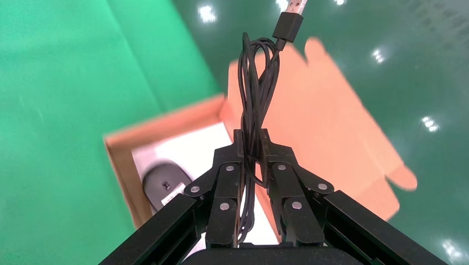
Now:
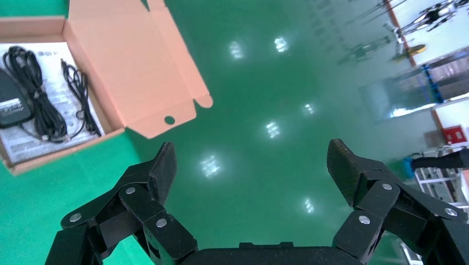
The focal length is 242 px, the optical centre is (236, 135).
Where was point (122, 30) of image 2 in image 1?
[286, 95]
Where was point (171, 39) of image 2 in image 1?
[340, 93]
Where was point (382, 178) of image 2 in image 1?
on the gripper
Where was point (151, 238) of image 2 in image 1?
on the gripper
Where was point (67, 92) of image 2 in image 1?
hidden
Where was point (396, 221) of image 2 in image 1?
on the gripper
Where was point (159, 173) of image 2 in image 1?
on the gripper
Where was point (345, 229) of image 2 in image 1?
on the gripper
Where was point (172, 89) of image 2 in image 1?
[357, 167]
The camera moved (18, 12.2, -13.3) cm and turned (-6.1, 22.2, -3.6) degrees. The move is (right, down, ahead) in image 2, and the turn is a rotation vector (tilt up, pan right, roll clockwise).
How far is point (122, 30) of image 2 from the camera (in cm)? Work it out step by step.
Same point in image 1: (286, 95)
Lens distortion: small
Without the rotation = (286, 95) rotated by (6.1, -22.2, 3.6) degrees = (194, 68)
Shift in x = 194 - 122 = 72 px
Pixels from centre = 194 - 236 = -42 px
Depth = (focal length * move right - pixels from centre * move ahead) / shift = (242 * 18 - (-42) * (-13.3)) / 72 = (4356 - 558.6) / 72 = 3797.4 / 72 = 52.7 cm
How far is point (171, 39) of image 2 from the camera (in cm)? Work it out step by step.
Same point in image 1: (340, 93)
Lens distortion: small
Without the rotation = (340, 93) rotated by (6.1, -22.2, 3.6) degrees = (245, 74)
Shift in x = 245 - 171 = 74 px
Pixels from centre = 245 - 236 = 9 px
Depth = (focal length * move right - pixels from centre * move ahead) / shift = (242 * 18 - 9 * (-13.3)) / 74 = (4356 - (-119.7)) / 74 = 4475.7 / 74 = 60.5 cm
